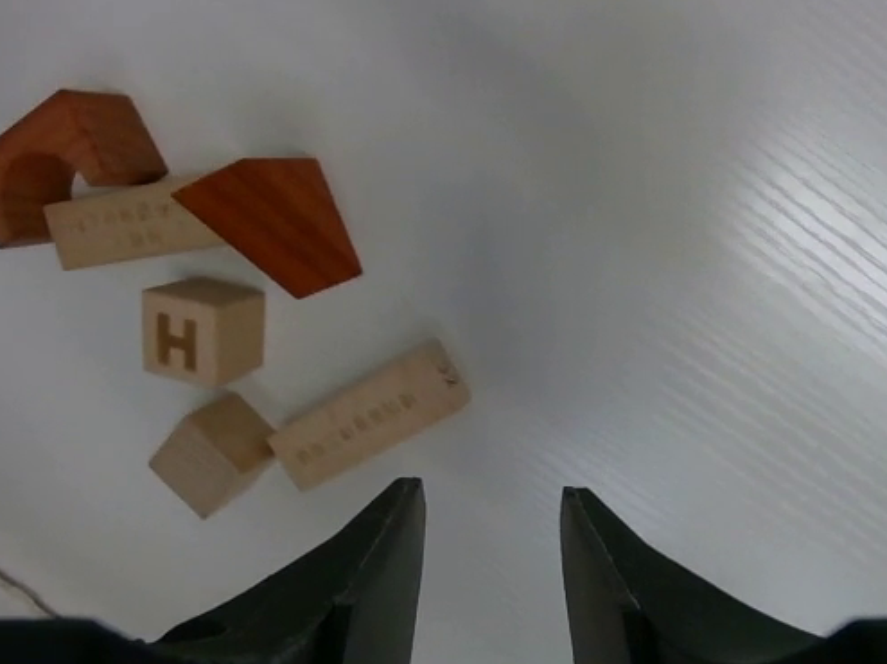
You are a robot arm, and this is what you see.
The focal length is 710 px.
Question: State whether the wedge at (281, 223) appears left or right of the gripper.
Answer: Left.

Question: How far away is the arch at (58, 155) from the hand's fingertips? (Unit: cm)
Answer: 19.1 centimeters.

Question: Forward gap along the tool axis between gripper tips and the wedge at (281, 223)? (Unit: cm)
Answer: 10.5 centimeters.

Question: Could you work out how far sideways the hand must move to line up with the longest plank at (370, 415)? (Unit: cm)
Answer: Left: 4.1 centimeters.

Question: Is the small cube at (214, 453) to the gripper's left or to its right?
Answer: Left.

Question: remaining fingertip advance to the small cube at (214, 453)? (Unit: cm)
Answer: 6.8 centimeters.

